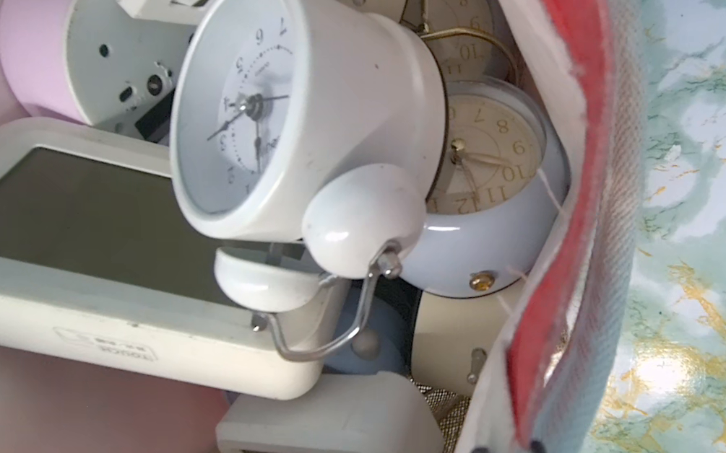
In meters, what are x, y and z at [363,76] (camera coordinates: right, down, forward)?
(0.001, -0.038, 0.132)

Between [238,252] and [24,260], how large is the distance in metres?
0.07

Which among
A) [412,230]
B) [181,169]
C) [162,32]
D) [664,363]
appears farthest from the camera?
[664,363]

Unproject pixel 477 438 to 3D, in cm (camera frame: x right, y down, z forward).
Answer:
(2.0, 3.4, 8.4)

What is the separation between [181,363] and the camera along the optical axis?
0.18 meters

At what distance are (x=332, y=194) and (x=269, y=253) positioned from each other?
0.04 meters

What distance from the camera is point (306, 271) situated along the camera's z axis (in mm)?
158

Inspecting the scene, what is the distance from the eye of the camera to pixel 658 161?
259mm

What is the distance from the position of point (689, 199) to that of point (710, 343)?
0.08m

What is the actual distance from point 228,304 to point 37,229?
0.221 ft

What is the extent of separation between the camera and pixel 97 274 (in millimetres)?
179

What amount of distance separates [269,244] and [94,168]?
8.9 cm

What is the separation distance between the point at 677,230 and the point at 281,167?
0.806ft

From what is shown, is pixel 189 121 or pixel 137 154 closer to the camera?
pixel 189 121

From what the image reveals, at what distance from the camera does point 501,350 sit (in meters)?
0.09

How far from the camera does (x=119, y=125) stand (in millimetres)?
228

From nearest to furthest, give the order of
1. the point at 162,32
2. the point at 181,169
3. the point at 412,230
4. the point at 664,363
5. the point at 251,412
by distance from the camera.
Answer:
the point at 412,230, the point at 181,169, the point at 251,412, the point at 162,32, the point at 664,363

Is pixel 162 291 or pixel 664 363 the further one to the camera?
pixel 664 363

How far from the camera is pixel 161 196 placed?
0.20 metres

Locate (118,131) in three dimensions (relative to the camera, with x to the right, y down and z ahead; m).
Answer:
(-0.097, -0.037, 0.228)

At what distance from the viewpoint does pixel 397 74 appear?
0.451ft

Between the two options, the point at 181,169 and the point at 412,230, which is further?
the point at 181,169

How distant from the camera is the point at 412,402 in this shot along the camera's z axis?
0.20 m
